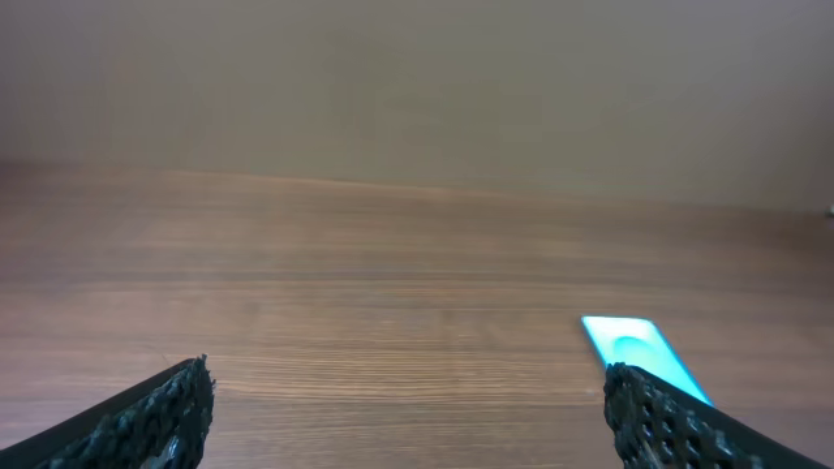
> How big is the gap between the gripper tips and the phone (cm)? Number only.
33.7
